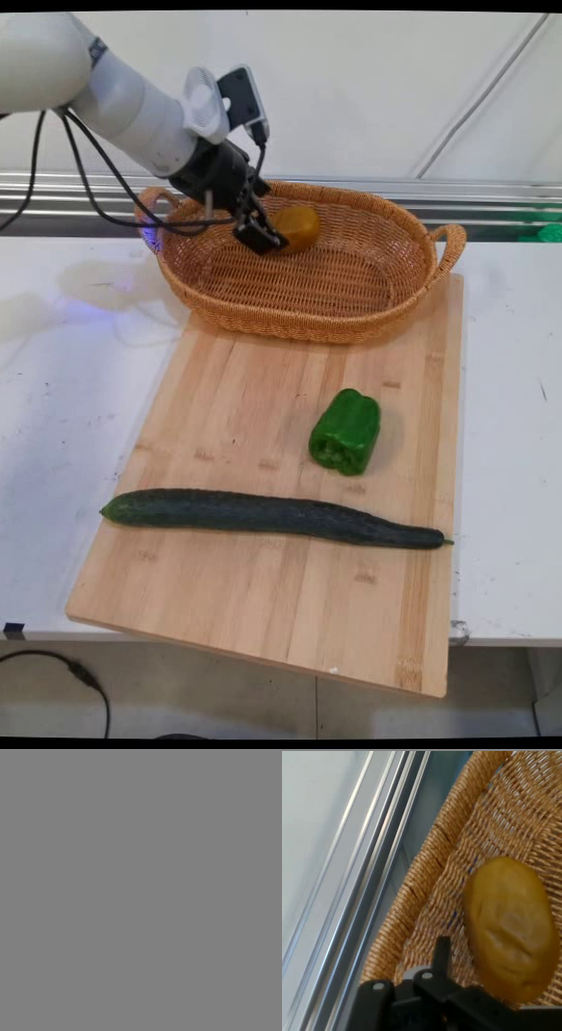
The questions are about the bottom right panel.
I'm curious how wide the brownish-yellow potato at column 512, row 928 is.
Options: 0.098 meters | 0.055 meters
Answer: 0.055 meters
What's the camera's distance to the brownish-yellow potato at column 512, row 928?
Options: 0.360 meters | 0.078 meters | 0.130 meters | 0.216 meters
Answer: 0.216 meters
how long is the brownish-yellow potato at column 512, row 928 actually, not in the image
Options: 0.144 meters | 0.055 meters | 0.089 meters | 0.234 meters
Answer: 0.089 meters
